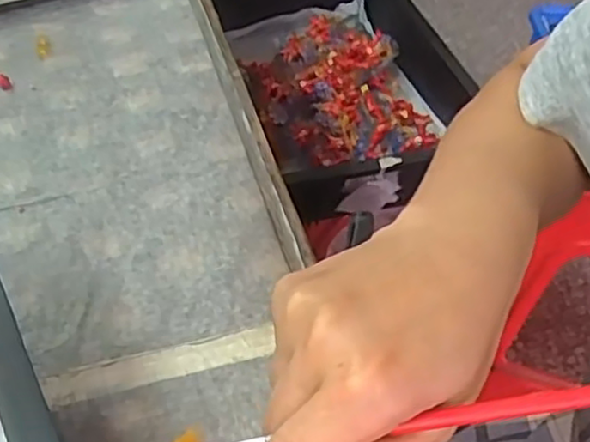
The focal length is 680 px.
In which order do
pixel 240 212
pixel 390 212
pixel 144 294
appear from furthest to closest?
pixel 390 212, pixel 240 212, pixel 144 294

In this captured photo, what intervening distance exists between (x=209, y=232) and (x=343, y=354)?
221 millimetres

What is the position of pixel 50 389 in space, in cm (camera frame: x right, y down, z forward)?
(-12.7, 8.7, 33.5)

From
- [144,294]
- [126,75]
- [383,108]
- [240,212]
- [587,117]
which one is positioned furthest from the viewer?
[383,108]

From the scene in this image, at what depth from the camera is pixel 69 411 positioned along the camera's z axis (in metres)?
0.327

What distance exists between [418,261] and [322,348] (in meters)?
0.048

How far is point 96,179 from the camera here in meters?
0.442

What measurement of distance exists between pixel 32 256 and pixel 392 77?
67.2cm

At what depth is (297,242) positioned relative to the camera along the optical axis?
425 mm

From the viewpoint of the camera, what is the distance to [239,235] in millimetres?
410

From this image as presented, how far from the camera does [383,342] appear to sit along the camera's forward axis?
0.679 ft

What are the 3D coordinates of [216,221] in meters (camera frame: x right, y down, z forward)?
(-0.049, 0.000, 0.420)

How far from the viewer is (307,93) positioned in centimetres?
89.8

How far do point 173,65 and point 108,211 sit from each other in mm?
153

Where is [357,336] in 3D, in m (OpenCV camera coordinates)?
(0.019, 0.035, 0.207)

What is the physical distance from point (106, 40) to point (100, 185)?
6.52 inches

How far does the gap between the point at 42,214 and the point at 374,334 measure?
284 mm

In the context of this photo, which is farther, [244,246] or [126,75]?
[126,75]

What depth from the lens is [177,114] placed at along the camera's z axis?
488mm

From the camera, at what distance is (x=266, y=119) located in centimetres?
84.8

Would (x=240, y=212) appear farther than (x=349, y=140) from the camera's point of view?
No

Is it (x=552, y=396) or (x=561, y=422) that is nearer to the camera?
(x=552, y=396)

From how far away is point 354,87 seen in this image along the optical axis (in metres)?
0.902
